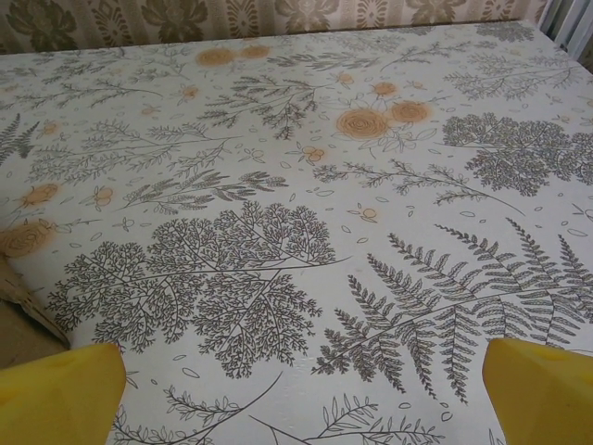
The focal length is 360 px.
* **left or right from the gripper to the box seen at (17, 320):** left
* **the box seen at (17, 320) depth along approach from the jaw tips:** 4.6 cm
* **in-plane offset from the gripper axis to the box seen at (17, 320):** 11.5 cm left / 2.6 cm down
